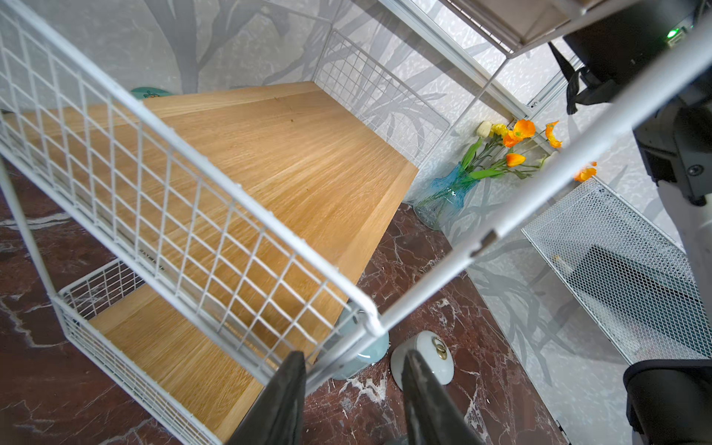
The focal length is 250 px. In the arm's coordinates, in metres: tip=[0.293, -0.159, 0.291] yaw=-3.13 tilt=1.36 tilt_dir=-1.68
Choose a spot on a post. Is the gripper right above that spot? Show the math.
Post: at (423, 285)
Going straight down, the gripper lands at: (354, 362)
Error right in the picture ≈ -0.009 m, after correcting for the viewing angle (in raw pixels, the point is right of the landing spot)
Error up in the picture ≈ -0.002 m
Picture right, in the arm's axes = (cos(yaw), sin(yaw)) = (cos(-3.13), sin(-3.13)) = (-1.000, -0.012)
Picture up, in the arm's axes = (-sin(yaw), cos(yaw)) = (0.012, -1.000)
Move = error right * picture right + error up * picture up = -0.009 * (-1.000, -0.012) + (-0.002) * (0.012, -1.000) = (0.009, 0.002) m
Target = tip + move = (0.293, -0.159) + (0.009, 0.002) = (0.302, -0.157) m
Distance to move = sqrt(0.009^2 + 0.002^2) = 0.009 m
Lined up (within 0.02 m)? 0.009 < 0.02, so yes
